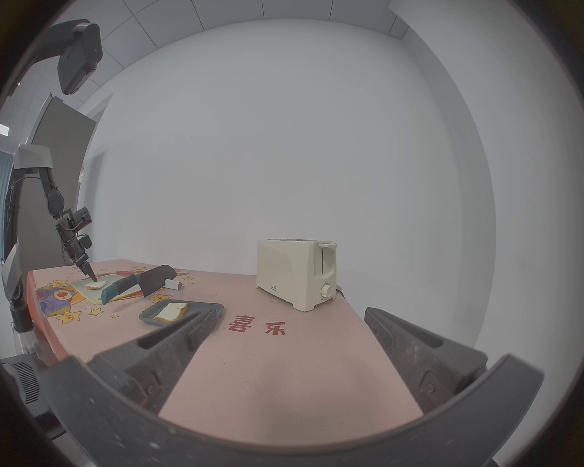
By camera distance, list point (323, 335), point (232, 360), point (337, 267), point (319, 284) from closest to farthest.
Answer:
point (232, 360)
point (323, 335)
point (319, 284)
point (337, 267)

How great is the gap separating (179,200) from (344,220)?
78.4 cm

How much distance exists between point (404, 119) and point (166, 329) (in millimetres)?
1220

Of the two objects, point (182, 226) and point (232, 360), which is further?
point (182, 226)

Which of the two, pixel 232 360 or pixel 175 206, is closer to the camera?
pixel 232 360

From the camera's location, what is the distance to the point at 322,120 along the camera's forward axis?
684 millimetres

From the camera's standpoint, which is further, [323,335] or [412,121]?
[412,121]

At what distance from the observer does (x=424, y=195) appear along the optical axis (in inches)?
26.72

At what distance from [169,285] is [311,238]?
55.2cm

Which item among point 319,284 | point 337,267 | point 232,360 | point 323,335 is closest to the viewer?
point 232,360

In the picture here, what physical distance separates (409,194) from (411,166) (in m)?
0.167

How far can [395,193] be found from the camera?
0.677m

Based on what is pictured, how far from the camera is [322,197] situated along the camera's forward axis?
0.675 meters

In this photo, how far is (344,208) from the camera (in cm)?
67.4

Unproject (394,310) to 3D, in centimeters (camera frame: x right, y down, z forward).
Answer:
(51.7, 38.3, 66.5)

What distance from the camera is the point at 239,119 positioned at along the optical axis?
0.682m

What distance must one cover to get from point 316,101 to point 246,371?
1037 mm

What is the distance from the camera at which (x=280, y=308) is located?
1.177 ft

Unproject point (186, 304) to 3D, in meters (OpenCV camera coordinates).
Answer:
(-0.235, 0.161, 0.303)

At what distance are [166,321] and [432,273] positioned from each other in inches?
43.00

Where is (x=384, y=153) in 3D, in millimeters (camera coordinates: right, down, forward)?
(473, -405, 682)

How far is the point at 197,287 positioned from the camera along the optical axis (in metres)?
0.457

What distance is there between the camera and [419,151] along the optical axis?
68.7cm
